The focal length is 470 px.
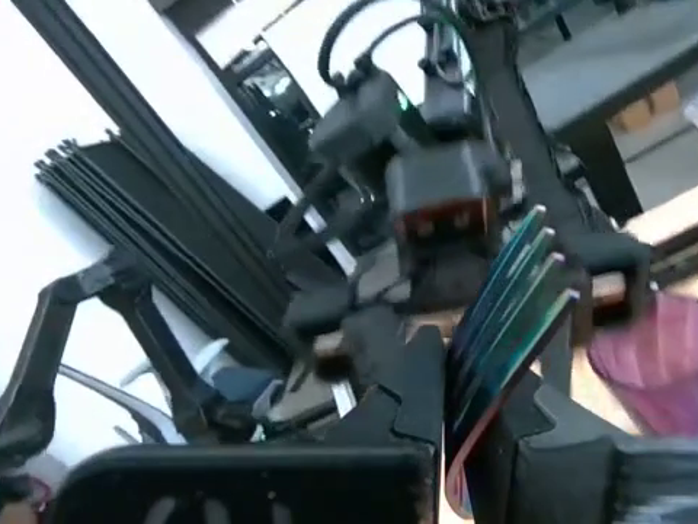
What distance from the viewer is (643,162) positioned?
2523 millimetres

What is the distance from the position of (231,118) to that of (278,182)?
1.796ft

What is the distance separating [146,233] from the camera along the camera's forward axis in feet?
9.562

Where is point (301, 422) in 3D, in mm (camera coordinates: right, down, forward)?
(-78, 274, 815)

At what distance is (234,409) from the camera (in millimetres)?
794

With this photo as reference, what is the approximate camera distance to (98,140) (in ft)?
10.322

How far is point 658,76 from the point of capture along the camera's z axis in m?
0.800

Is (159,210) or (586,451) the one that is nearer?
(586,451)

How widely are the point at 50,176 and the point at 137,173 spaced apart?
1.447 feet

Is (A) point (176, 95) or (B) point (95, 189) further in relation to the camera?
(A) point (176, 95)

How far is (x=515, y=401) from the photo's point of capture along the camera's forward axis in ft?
0.218

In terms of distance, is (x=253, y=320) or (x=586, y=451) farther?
(x=253, y=320)

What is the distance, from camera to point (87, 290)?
657mm

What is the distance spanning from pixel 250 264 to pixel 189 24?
128.00 inches

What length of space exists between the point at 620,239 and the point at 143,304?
0.652 m

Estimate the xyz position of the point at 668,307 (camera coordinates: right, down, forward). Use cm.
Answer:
(24.0, 3.5, 32.8)

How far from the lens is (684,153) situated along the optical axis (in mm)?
2335

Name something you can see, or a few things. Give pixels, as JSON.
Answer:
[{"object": "fork", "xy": [506, 312]}]
